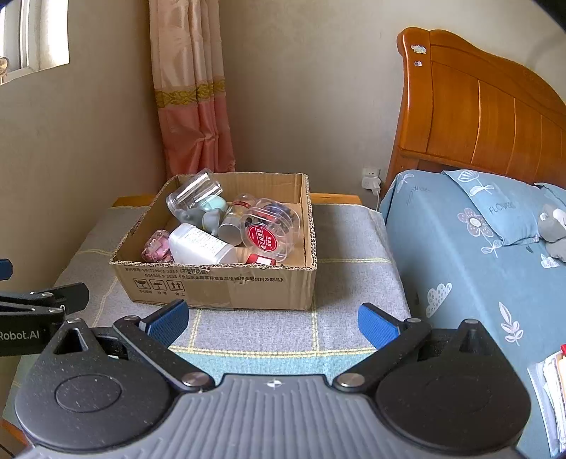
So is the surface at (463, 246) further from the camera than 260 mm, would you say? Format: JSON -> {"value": true}
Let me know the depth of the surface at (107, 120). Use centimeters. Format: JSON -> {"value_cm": 52}
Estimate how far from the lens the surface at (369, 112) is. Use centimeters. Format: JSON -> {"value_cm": 97}
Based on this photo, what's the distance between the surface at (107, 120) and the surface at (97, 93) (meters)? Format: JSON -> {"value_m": 0.08}
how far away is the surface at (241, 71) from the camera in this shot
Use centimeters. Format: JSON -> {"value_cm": 90}
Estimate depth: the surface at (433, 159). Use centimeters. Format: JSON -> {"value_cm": 87}
